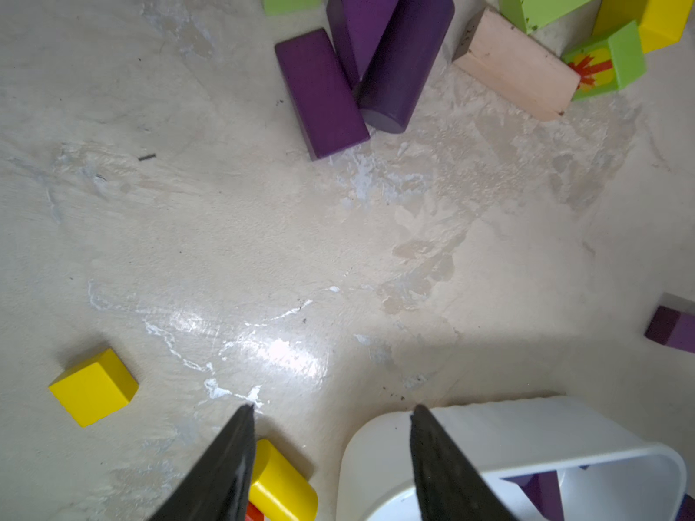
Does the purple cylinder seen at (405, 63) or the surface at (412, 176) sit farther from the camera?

the surface at (412, 176)

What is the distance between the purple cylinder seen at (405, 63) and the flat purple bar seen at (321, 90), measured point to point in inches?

1.7 in

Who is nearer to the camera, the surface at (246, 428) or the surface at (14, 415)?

the surface at (246, 428)

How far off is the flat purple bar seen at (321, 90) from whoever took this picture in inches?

5.7 in

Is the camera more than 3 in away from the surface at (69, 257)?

yes

